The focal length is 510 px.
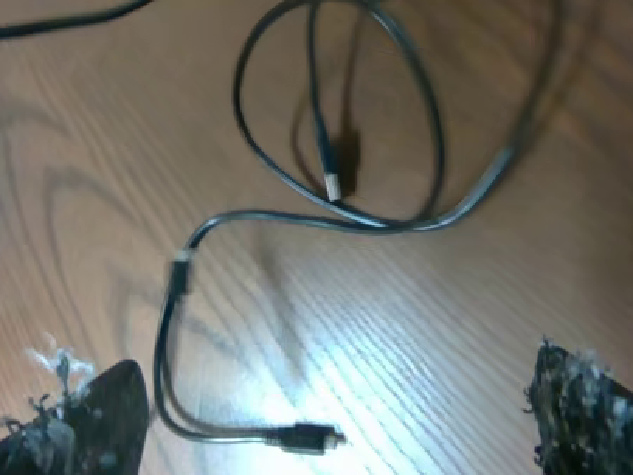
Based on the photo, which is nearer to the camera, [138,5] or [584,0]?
[584,0]

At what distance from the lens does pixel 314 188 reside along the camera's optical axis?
0.868 ft

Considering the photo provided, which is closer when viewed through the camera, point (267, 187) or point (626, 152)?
point (626, 152)

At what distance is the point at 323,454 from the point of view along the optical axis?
241 mm

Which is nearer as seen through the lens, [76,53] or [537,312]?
[537,312]

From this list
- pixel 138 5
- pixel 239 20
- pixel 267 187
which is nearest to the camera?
pixel 267 187

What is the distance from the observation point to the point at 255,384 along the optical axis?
0.865 feet

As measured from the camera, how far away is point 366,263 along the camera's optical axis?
0.804 ft

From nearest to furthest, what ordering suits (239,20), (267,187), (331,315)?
1. (331,315)
2. (267,187)
3. (239,20)

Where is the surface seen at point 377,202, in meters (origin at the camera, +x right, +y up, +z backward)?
(0.030, 0.017, -0.247)

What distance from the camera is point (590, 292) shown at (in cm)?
19.9

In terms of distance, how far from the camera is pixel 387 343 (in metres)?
0.234

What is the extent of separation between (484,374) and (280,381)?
3.98 inches

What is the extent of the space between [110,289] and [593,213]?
0.274 meters

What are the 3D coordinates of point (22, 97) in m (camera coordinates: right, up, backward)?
(-0.233, 0.112, -0.398)

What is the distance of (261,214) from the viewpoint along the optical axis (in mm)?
276

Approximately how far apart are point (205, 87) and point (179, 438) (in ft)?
0.674

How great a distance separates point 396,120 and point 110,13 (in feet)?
0.808

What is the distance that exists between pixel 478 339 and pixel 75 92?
0.326 meters

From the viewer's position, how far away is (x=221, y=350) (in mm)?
277

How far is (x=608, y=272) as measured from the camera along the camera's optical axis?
0.197m

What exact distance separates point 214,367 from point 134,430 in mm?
189

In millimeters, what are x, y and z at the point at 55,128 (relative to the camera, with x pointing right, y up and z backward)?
(-194, 81, -373)
